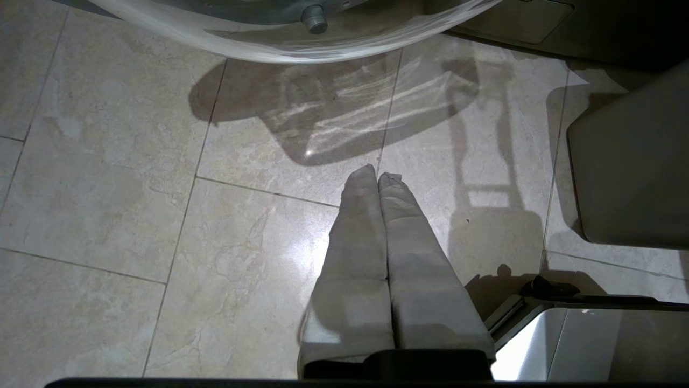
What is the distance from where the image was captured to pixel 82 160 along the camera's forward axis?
26.60 inches

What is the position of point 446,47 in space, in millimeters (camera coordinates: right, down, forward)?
(211, -309, 706)

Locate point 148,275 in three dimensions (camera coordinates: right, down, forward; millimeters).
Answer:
(-363, 141, 654)

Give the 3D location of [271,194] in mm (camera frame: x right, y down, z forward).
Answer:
(-137, -11, 671)

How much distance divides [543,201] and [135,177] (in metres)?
0.79

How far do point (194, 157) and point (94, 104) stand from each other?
0.754 ft

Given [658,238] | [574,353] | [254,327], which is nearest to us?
[574,353]

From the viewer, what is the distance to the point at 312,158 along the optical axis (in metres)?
0.68

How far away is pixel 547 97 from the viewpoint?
69.6cm

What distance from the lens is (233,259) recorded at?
657 millimetres

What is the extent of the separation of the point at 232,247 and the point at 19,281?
40.6cm

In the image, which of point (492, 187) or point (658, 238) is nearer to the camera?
point (658, 238)

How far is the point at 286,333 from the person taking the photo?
644mm

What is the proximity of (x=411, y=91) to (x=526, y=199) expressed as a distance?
12.09 inches

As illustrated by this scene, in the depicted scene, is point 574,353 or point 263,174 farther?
point 263,174

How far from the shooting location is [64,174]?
673 millimetres

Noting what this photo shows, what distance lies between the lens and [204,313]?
2.124 feet

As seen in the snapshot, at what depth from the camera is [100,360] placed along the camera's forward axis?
2.104 ft

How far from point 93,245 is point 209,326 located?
0.27m

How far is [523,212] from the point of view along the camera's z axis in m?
0.67

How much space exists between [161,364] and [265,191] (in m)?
0.37

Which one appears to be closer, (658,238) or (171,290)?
(658,238)

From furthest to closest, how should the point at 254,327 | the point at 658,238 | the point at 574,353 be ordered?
the point at 254,327 > the point at 658,238 > the point at 574,353
